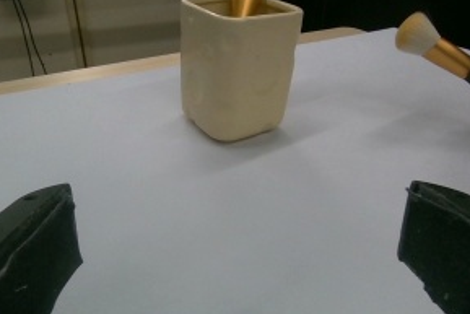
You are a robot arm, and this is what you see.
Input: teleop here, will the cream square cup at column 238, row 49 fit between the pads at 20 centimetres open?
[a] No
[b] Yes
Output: b
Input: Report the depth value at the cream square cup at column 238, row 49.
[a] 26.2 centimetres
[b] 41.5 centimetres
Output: a
